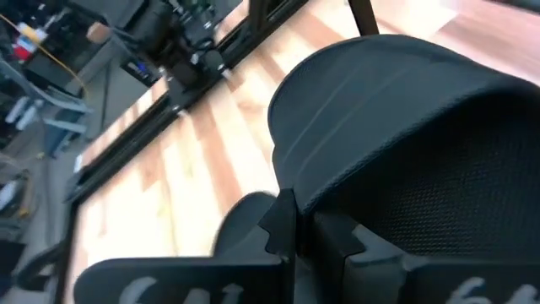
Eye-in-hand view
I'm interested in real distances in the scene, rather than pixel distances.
The spot at <386, 225> and the spot at <23, 158>: distance?
198.5 in
Need depth of the spot at <364, 217> from the camera.
4.6 in
the spot at <37, 17> or the spot at <386, 225> nearer to camera
the spot at <386, 225>
The spot at <240, 51> vs the spot at <23, 158>: is the first one farther from the camera?
no
Work out how far the spot at <359, 158> is from the camera's viewpoint.
3.3 in
